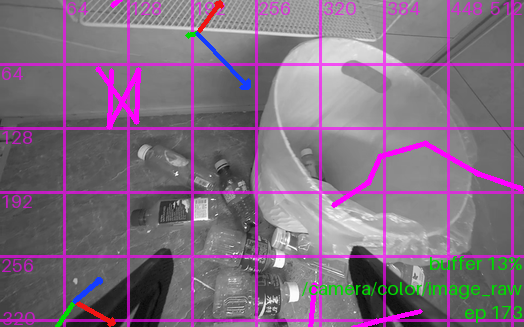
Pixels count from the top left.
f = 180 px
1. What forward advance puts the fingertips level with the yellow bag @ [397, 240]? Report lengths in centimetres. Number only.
4.9
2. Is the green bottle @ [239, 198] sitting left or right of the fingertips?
left
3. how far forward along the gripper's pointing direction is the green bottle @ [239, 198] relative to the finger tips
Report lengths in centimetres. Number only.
25.0
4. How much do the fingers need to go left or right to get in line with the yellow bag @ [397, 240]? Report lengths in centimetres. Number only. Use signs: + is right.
+12.0
